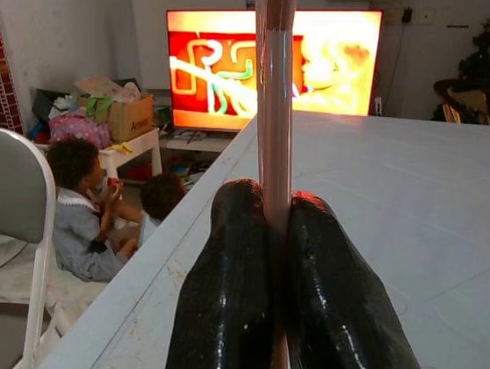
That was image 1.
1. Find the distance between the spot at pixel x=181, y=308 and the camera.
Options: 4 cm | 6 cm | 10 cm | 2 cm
6 cm
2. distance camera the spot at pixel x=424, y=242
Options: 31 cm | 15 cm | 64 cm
31 cm
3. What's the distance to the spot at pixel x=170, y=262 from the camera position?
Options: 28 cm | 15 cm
28 cm
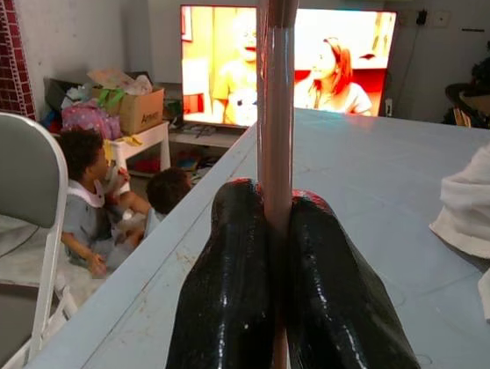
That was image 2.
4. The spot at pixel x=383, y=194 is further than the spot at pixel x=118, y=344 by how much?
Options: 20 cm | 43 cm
20 cm
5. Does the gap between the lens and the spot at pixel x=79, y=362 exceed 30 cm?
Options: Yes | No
No
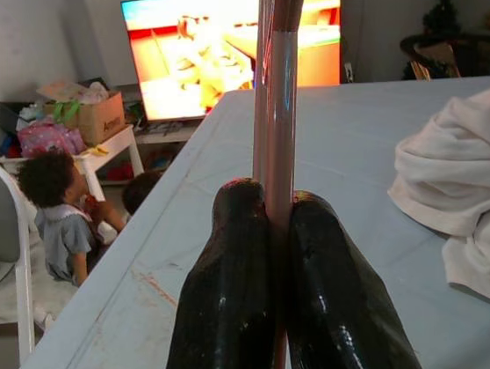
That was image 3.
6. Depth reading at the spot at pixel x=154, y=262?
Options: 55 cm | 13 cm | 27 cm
27 cm
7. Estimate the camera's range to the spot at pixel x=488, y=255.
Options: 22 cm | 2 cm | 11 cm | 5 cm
22 cm
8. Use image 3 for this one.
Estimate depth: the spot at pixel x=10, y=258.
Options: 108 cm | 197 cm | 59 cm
59 cm
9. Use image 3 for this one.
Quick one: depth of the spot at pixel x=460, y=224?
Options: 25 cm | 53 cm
25 cm
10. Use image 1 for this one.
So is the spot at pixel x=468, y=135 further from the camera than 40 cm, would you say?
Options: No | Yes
Yes
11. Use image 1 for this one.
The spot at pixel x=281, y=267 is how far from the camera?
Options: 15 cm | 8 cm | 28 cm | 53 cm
8 cm
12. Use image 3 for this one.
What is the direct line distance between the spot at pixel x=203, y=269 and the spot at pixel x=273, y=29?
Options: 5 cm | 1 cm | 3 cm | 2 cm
5 cm
